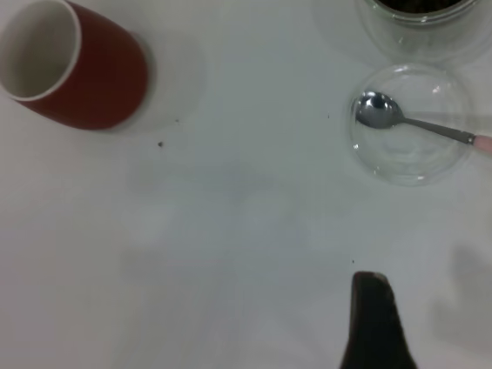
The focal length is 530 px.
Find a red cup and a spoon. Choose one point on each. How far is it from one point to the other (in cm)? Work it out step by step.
Red cup: pixel (72, 66), depth ≈ 38.2 cm
Spoon: pixel (378, 112), depth ≈ 39.0 cm
Gap across the image ≈ 22.3 cm
Depth gap = 39.0 − 38.2 = 0.8 cm
Distance = √(gap across the image² + depth gap²) = √(22.3² + 0.8²) = 22.3 cm
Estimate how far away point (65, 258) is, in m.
0.462
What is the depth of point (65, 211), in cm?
47.0
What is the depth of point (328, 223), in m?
0.391
